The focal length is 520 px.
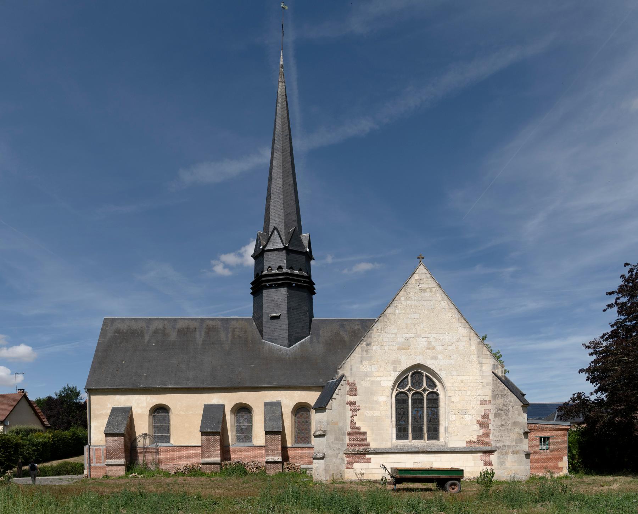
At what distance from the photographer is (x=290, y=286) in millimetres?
27094

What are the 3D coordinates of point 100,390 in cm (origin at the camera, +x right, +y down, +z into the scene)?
(-1048, 642, 2475)

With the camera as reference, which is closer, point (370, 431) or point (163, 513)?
point (163, 513)

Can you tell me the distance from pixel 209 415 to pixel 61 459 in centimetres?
1934

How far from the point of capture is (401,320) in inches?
749

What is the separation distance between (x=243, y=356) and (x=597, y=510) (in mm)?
18067

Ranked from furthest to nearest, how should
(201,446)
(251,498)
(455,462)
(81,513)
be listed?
(201,446) > (455,462) > (251,498) > (81,513)

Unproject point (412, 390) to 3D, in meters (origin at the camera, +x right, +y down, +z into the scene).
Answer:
(3.41, 4.90, 18.83)

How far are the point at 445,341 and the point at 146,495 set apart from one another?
11.1 metres

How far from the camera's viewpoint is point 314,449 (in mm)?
19609

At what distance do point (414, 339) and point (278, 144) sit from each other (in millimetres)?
15565

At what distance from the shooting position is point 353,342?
2770 centimetres

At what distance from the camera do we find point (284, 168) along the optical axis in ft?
95.6

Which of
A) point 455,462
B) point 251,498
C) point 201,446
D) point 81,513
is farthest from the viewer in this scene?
point 201,446

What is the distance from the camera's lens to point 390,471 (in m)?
17.6

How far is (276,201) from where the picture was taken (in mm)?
28672

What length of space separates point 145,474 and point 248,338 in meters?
7.98

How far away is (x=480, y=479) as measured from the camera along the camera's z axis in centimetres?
1648

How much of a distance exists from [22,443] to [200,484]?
23.6 ft

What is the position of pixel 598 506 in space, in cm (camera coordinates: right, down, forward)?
(632, 564, 1166)

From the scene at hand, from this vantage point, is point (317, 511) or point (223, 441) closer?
point (317, 511)

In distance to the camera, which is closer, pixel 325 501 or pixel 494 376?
pixel 325 501

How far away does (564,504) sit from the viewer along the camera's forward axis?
1186 centimetres
